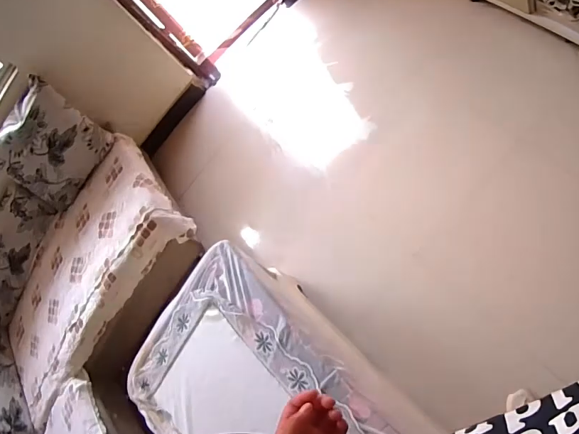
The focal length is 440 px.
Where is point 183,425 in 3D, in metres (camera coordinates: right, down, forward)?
(-0.373, 0.614, 1.222)

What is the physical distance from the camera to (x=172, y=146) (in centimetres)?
228.4

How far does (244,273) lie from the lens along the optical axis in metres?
1.29

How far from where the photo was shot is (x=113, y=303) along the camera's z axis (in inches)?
66.29

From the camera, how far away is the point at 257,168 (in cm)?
186.3

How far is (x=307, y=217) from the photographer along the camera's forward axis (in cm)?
173.5

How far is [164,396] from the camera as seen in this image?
128.0 cm

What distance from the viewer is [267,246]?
177.9 centimetres

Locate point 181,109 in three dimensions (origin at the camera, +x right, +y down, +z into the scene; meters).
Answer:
(-0.605, -0.555, 2.247)

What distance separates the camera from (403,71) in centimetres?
178.3

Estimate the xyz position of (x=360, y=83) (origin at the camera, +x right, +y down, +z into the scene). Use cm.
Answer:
(30.4, -61.5, 194.0)

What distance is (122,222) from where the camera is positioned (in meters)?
1.67
